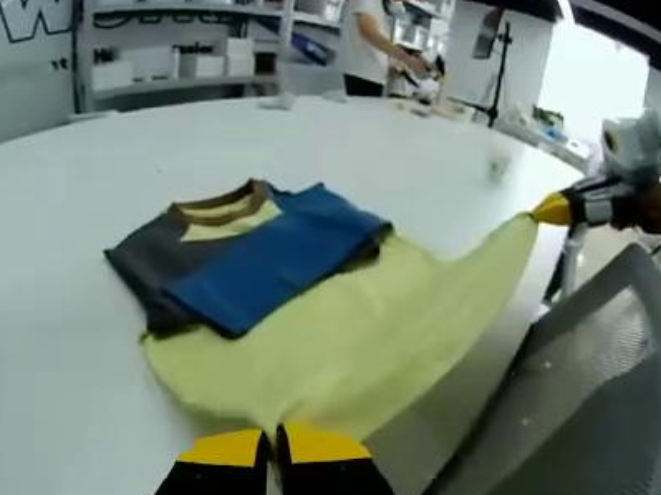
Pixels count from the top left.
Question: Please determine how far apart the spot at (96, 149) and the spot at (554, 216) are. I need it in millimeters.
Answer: About 834 mm apart.

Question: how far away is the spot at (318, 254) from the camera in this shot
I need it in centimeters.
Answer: I'd say 40.2 cm.

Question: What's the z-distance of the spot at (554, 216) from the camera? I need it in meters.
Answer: Somewhere near 0.328 m.

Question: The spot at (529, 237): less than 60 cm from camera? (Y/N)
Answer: Y

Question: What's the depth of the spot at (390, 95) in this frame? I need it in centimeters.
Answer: 200.1 cm from the camera.

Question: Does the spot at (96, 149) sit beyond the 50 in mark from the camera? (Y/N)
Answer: N

